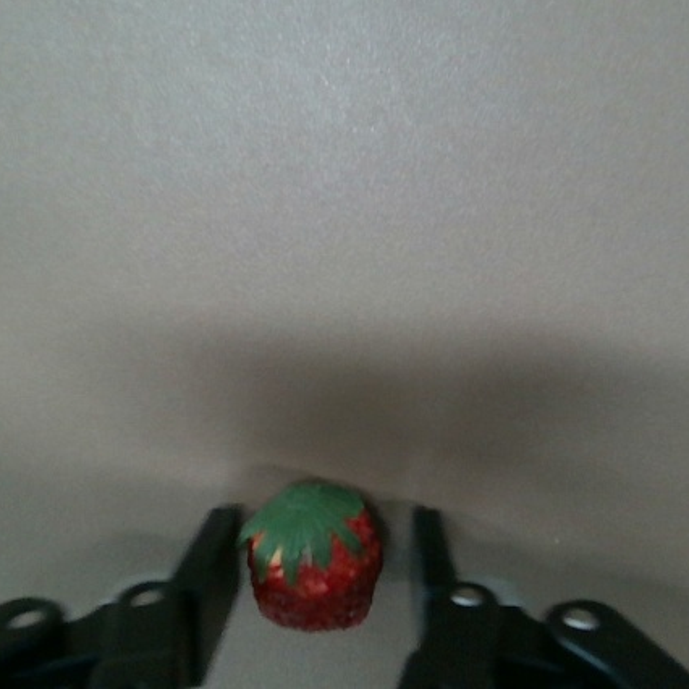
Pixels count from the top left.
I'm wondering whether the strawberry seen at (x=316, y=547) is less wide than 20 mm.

No

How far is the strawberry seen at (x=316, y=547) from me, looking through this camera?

The z-distance from the camera to the strawberry seen at (x=316, y=547) is 137 mm.

